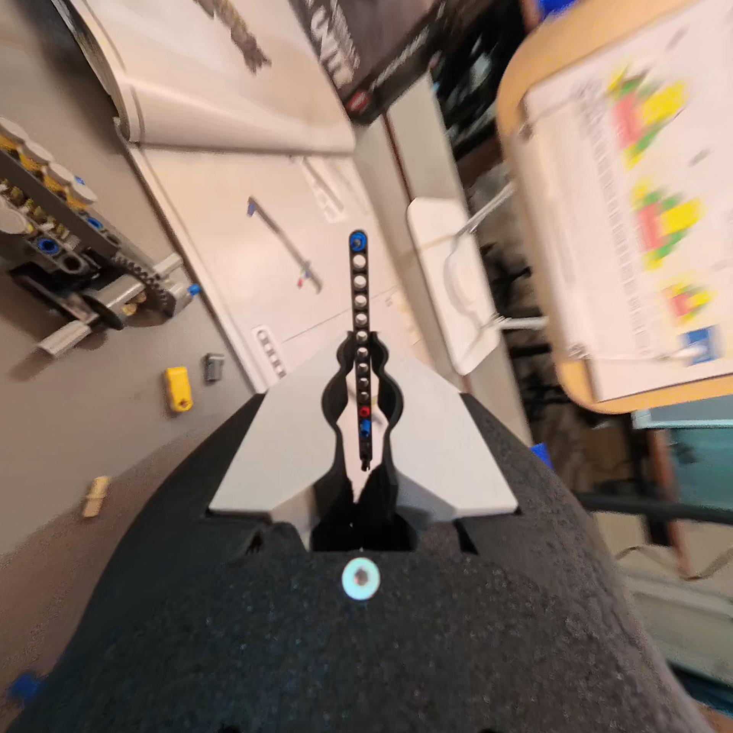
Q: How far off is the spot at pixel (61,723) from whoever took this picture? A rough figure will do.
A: It's 0.04 metres away.
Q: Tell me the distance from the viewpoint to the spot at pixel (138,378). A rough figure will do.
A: It's about 0.15 metres away.
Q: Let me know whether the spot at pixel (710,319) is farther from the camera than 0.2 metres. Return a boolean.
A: True
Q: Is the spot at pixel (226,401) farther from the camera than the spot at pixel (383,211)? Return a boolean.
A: False
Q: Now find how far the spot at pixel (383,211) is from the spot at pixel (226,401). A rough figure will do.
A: It's about 0.26 metres.
